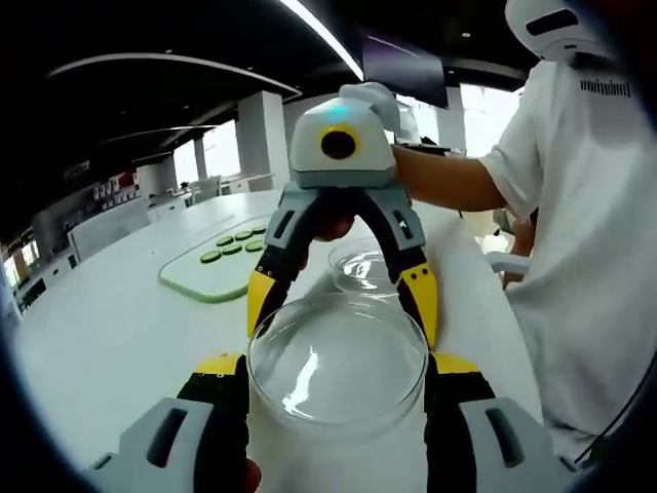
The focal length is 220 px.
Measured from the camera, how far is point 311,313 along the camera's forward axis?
0.159m

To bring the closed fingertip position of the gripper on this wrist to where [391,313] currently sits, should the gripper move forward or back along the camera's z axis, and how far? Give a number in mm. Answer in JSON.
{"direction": "forward", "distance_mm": 19}

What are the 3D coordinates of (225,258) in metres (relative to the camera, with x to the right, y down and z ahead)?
(-0.154, 0.011, 0.277)

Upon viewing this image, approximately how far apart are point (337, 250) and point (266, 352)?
0.586ft

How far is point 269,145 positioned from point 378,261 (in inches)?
174.49

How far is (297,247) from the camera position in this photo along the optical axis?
0.537 ft

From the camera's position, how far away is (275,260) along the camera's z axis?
0.153m

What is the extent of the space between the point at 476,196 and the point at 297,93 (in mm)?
5366

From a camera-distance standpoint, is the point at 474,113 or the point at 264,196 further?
the point at 474,113

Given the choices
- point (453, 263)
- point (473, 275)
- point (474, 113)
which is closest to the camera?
point (473, 275)

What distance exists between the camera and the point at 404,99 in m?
0.906

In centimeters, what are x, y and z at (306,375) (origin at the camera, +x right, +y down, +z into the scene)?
(-1.7, 7.2, 11.0)

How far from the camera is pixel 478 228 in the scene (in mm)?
2470

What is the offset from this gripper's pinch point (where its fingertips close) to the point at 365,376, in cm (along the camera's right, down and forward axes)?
(2.0, 2.1, -1.7)

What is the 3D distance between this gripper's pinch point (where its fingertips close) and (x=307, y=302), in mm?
42

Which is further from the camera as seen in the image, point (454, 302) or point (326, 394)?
point (454, 302)

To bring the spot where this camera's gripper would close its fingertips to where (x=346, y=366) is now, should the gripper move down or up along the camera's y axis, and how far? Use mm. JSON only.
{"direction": "down", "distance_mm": 18}

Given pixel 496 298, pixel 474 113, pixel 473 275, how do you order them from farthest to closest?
pixel 474 113 → pixel 473 275 → pixel 496 298

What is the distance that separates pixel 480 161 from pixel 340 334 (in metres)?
0.305

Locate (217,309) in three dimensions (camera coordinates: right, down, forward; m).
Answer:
(-0.114, 0.057, 0.182)

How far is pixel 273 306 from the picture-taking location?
0.147m

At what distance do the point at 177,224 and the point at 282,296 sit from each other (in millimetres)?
682

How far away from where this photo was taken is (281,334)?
0.141 metres

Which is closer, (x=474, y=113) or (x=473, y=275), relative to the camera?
(x=473, y=275)

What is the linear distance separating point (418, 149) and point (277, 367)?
0.911m

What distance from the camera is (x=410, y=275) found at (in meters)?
0.136

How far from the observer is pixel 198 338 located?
0.474 feet
